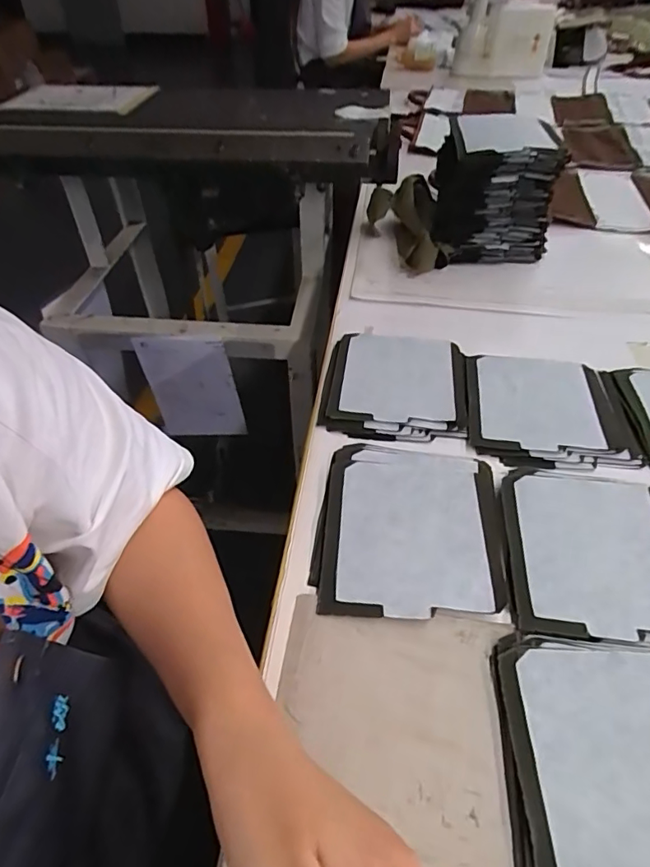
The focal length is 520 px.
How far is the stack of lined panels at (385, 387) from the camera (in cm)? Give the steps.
Edges: (323, 389), (467, 389)
Actual size ≈ 14.2 cm
Size in the image = 467 − 323 = 144 px
Distance = focal length × actual size ÷ size in the image = 520 × 14.2 ÷ 144 = 51.3 cm
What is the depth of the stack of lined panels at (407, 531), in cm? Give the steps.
Edges: (315, 534), (501, 534)
Actual size ≈ 14.4 cm
Size in the image = 501 − 315 = 186 px
Distance = focal length × actual size ÷ size in the image = 520 × 14.4 ÷ 186 = 40.3 cm
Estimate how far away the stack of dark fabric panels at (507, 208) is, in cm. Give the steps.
Edges: (429, 177), (558, 177)
Actual size ≈ 17.1 cm
Size in the image = 558 − 429 = 129 px
Distance = focal length × actual size ÷ size in the image = 520 × 17.1 ÷ 129 = 68.9 cm
